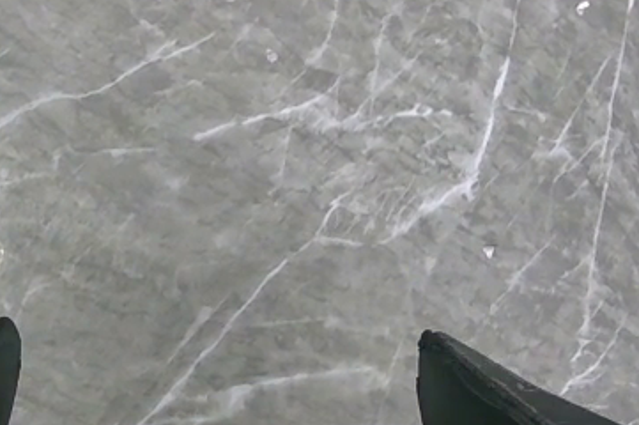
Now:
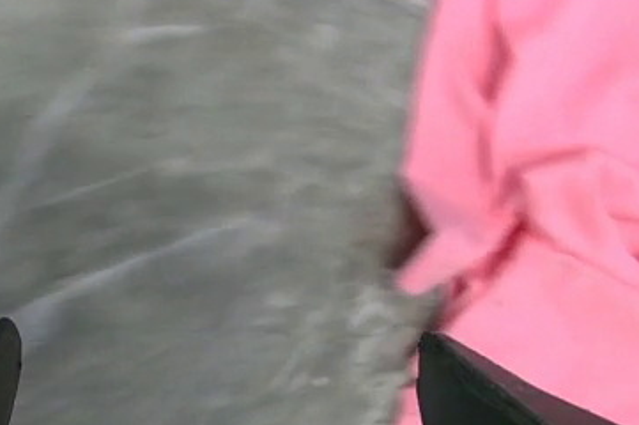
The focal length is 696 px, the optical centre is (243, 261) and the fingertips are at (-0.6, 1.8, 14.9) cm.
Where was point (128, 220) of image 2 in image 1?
[299, 349]
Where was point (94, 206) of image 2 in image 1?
[281, 335]
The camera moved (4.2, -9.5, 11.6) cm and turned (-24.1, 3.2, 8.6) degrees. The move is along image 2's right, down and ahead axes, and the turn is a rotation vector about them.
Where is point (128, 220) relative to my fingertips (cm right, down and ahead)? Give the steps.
Match in image 1: (299, 349)
Lens distortion: small
Without the rotation = (299, 349) rotated by (24.1, -3.2, -8.6) degrees = (251, 44)
Shift in y = 44 - 220 = -176 px
Pixels from centre = 44 - 261 = -217 px
Depth = (focal length * move down - pixels from centre * move ahead) / shift = (696 * (-9.5) - (-217) * 11.6) / (-176) = (-6612 - (-2517.2)) / (-176) = -4094.8 / (-176) = 23.3 cm
Right of the camera = (x - centre x) * depth / focal length = (128 - 243) * 23.3 / 696 = -3.8 cm
Down from the camera = (y - centre y) * depth / focal length = (220 - 261) * 23.3 / 696 = -1.4 cm
From the fingertips = (right, down, depth) - fingertips = (-3.8, -1.4, 23.3) - (-0.6, 1.8, 14.9) = (-3.2, -3.2, 8.4) cm
Between the fingers? no
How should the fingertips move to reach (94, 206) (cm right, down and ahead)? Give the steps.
Match in image 1: (281, 335)
Lens distortion: small
Without the rotation = (281, 335) rotated by (24.1, -3.2, -8.6) degrees = (231, 32)
Shift in y = 32 - 206 = -174 px
Pixels from centre = 32 - 261 = -229 px
Depth = (focal length * move down - pixels from centre * move ahead) / shift = (696 * (-9.5) - (-229) * 11.6) / (-174) = (-6612 - (-2656.4)) / (-174) = -3955.6 / (-174) = 22.7 cm
Right of the camera = (x - centre x) * depth / focal length = (94 - 243) * 22.7 / 696 = -4.9 cm
Down from the camera = (y - centre y) * depth / focal length = (206 - 261) * 22.7 / 696 = -1.8 cm
From the fingertips = (right, down, depth) - fingertips = (-4.9, -1.8, 22.7) - (-0.6, 1.8, 14.9) = (-4.3, -3.6, 7.8) cm
Between the fingers? no
